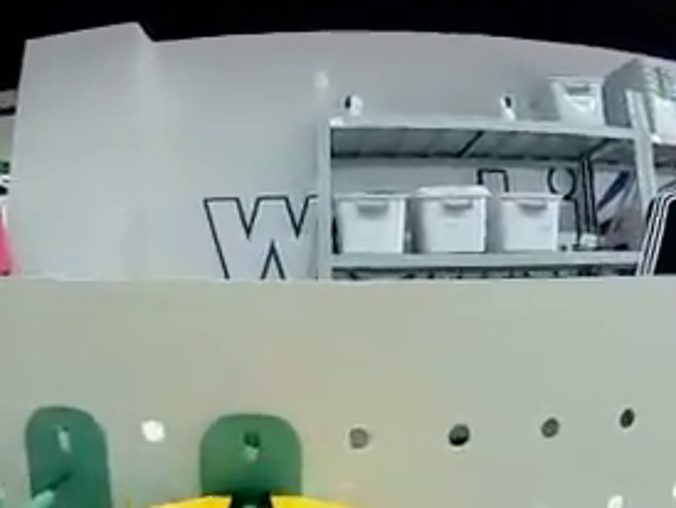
camera range to the pegboard located at <536, 459>:
0.13 meters
the spot at <386, 156> distance from lens:
2.57 meters
the spot at <386, 75> camera distance:
2.71 meters
